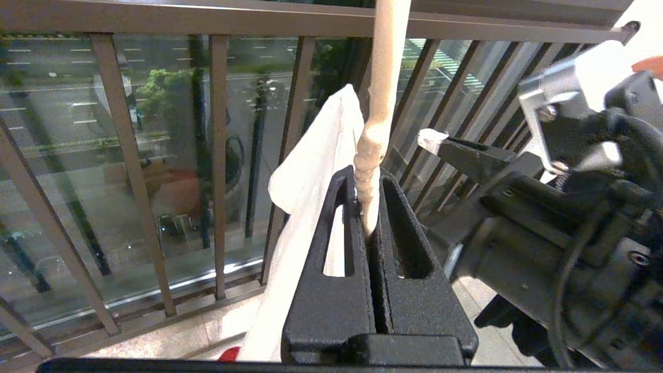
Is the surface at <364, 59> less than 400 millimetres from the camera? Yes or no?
No
